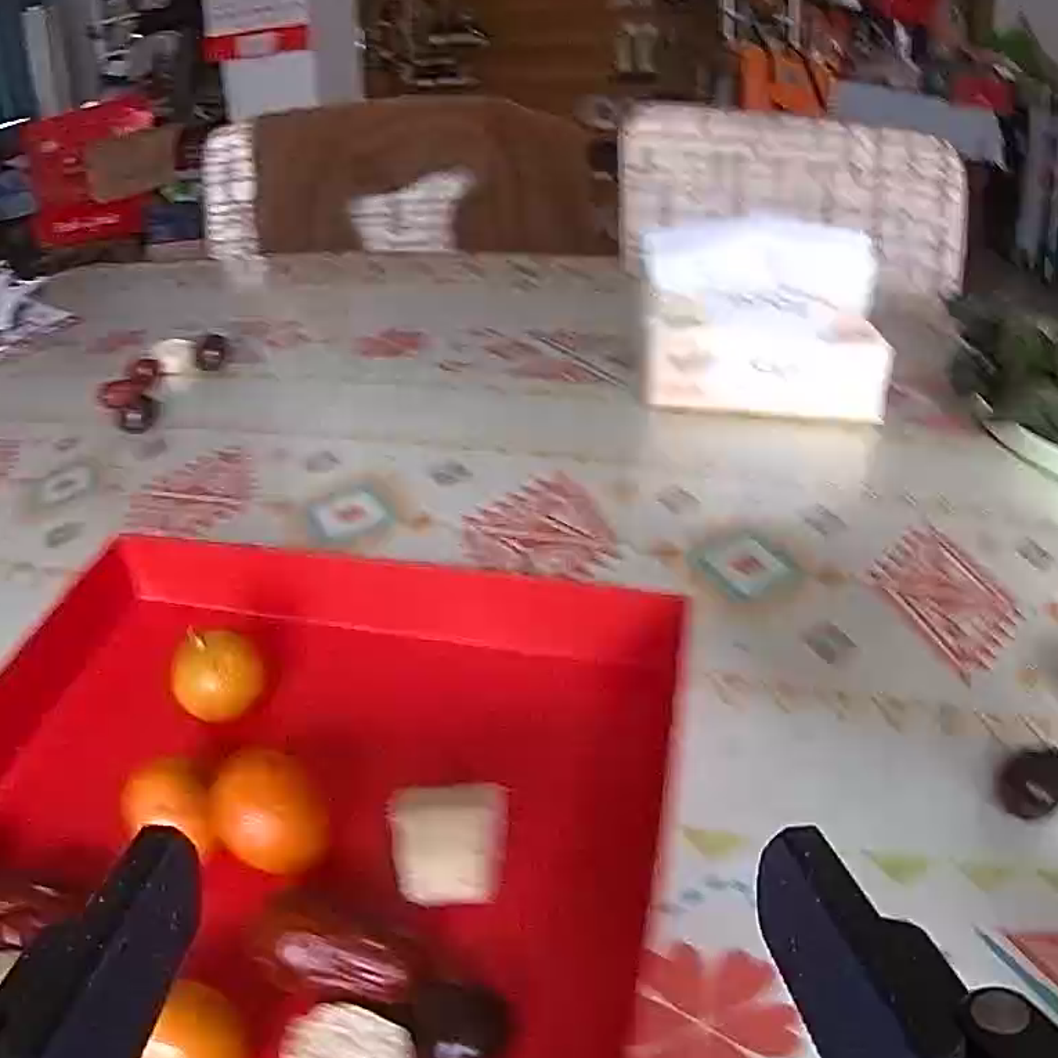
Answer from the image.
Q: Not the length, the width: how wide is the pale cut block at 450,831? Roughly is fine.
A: 3 cm
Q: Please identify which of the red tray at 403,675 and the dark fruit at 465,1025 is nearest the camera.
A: The dark fruit
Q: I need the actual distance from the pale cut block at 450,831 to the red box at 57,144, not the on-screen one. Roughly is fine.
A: 293 cm
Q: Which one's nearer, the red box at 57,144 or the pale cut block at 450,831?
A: The pale cut block
